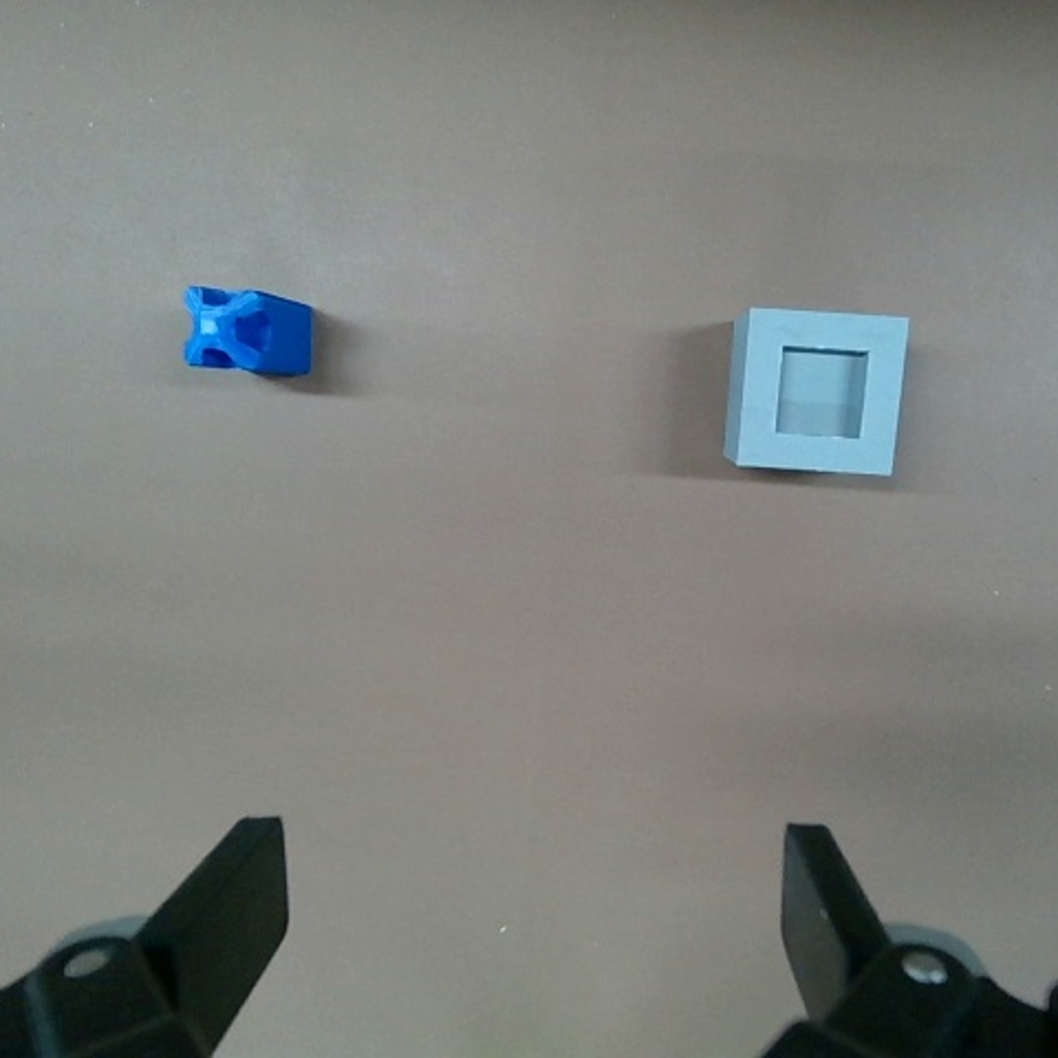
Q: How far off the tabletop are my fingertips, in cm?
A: approximately 42.7 centimetres
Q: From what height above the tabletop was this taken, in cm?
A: approximately 57.3 centimetres
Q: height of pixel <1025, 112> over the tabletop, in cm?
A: approximately 0.0 centimetres
